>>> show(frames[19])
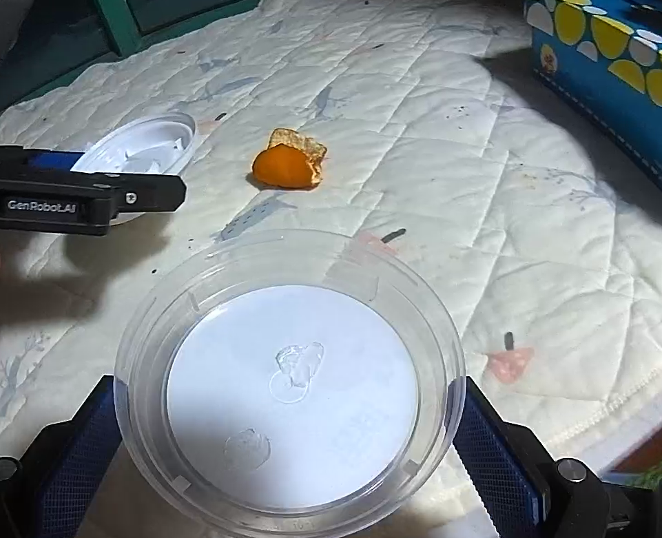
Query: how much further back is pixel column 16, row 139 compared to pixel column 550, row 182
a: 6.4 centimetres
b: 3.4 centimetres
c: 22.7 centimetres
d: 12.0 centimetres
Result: c: 22.7 centimetres
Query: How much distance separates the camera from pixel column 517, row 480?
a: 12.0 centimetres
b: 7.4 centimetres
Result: b: 7.4 centimetres
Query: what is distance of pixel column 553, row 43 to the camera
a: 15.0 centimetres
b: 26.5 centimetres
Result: b: 26.5 centimetres
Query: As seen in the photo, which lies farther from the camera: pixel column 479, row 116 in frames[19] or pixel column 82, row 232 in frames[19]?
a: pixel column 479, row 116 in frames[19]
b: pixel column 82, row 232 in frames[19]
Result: a: pixel column 479, row 116 in frames[19]
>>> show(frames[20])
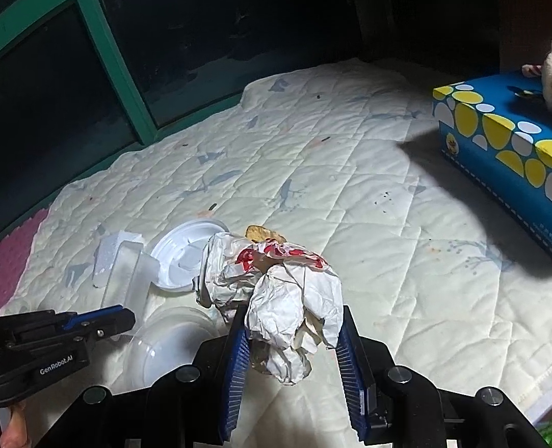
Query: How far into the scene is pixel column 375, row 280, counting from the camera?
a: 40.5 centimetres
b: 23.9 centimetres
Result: b: 23.9 centimetres
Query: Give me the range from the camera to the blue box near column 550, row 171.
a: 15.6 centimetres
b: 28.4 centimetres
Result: a: 15.6 centimetres
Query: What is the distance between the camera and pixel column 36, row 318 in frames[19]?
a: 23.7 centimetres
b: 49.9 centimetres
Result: a: 23.7 centimetres
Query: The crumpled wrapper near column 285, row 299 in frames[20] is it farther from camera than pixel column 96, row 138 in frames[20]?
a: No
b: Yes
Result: a: No
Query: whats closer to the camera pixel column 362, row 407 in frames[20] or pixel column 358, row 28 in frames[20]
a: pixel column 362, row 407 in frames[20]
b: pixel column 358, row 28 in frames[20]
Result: a: pixel column 362, row 407 in frames[20]
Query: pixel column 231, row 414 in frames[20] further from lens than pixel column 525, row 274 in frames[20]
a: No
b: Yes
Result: a: No
